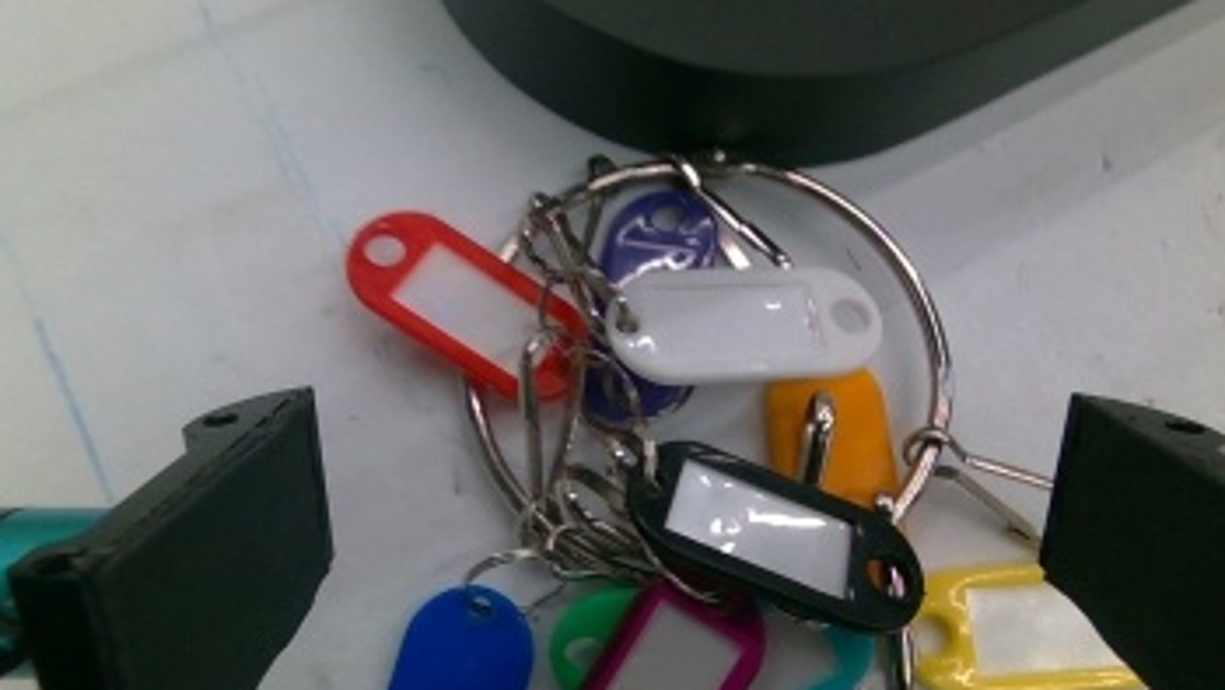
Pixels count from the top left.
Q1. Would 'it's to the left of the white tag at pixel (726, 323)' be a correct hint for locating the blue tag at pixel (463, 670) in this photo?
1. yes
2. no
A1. 1

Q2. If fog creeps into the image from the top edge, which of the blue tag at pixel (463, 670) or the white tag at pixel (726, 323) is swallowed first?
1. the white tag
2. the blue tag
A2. 1

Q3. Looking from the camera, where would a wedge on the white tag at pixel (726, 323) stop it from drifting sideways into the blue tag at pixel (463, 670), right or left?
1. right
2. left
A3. 2

